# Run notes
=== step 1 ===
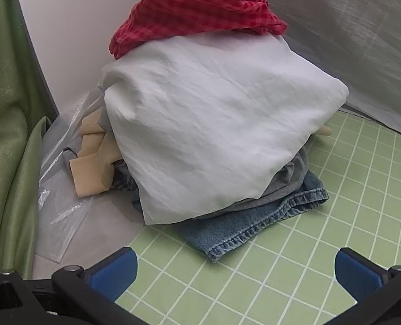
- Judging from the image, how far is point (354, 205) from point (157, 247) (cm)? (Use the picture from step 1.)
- 29.5 centimetres
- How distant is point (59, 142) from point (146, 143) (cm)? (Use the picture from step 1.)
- 22.0 centimetres
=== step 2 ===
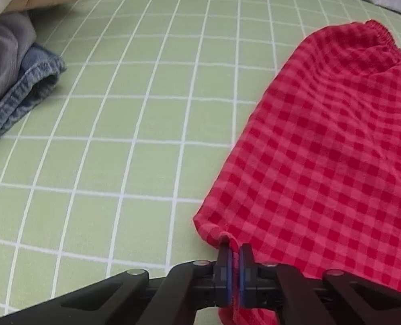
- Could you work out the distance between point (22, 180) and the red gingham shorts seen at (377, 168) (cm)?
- 27.9 centimetres
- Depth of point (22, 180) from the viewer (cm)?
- 21.6 centimetres
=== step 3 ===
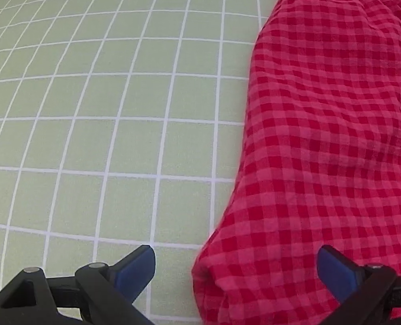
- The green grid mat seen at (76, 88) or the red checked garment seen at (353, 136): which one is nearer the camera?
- the red checked garment
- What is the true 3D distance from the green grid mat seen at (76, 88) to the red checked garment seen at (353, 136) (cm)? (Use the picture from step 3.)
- 22.7 centimetres
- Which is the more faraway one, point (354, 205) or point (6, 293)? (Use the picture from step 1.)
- point (354, 205)
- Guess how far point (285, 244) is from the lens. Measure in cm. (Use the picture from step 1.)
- 37.3 centimetres
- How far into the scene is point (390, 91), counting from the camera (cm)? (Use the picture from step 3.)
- 21.9 centimetres
